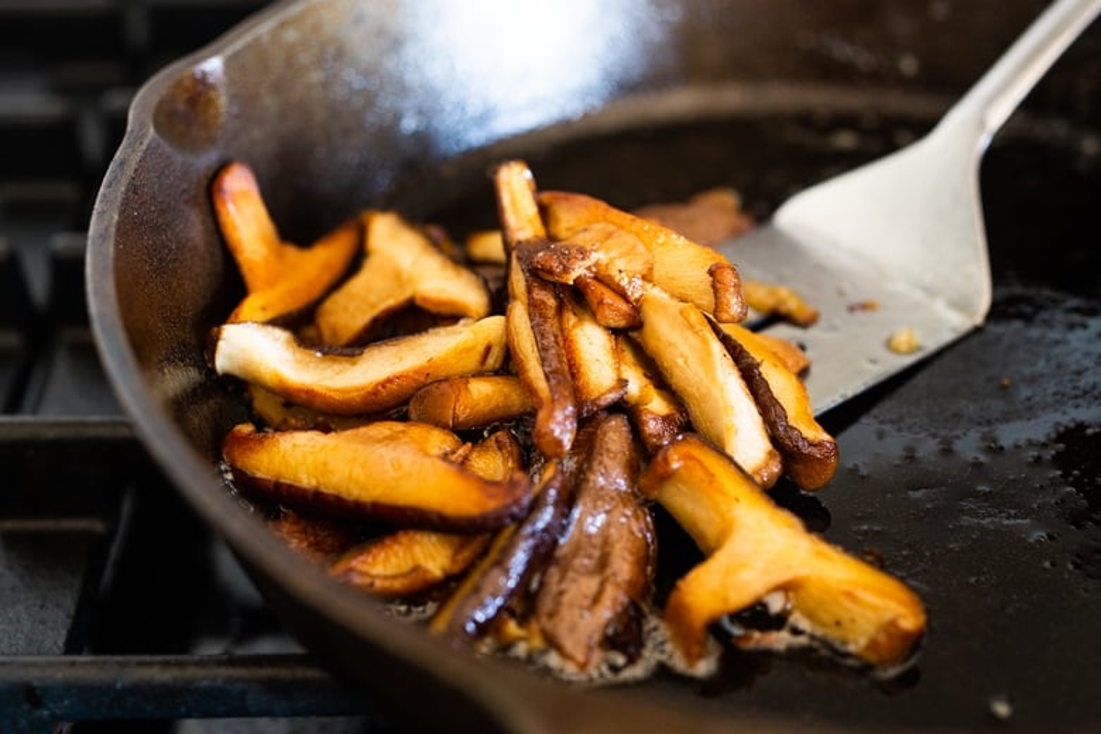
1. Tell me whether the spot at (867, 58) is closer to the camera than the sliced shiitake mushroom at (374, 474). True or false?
False.
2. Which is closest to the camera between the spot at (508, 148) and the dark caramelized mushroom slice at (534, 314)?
It's the dark caramelized mushroom slice at (534, 314).
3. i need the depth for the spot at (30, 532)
It's about 14.3 in away.
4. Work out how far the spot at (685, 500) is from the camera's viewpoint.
12.4 in.
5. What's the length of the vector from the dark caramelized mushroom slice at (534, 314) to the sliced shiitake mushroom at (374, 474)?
I get 1.8 in.
